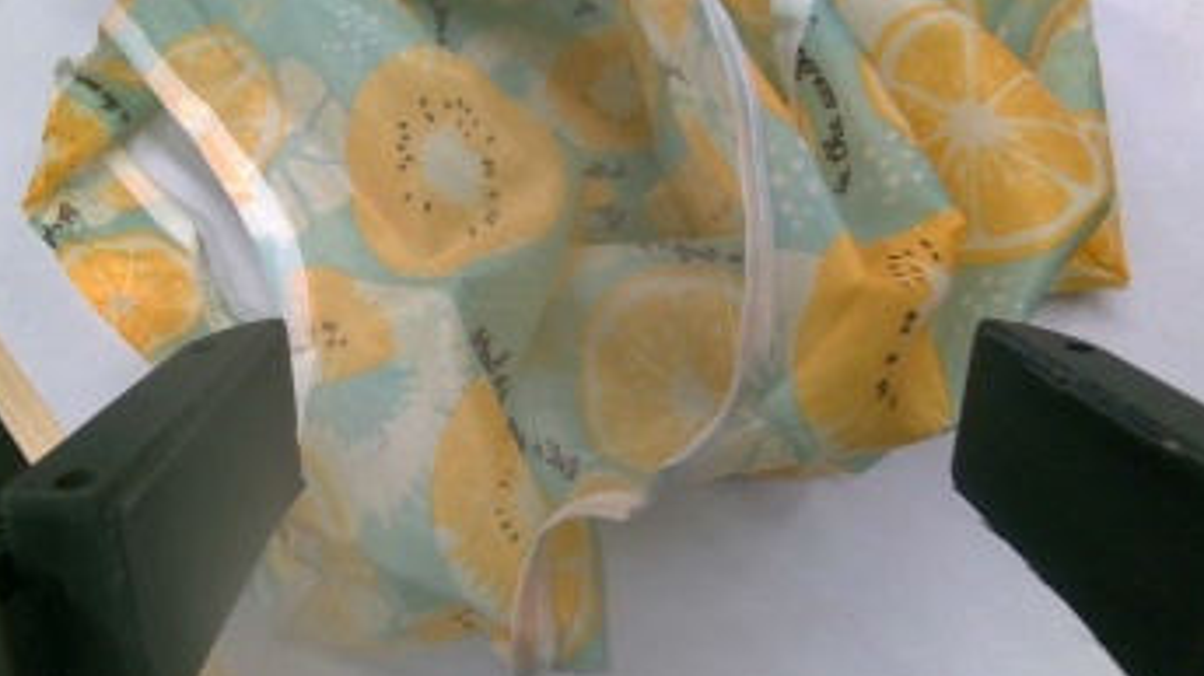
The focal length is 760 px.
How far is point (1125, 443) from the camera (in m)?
0.071
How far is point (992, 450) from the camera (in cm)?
9.0
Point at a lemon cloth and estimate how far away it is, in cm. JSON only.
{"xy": [547, 197], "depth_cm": 14.5}
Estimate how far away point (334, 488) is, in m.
0.132
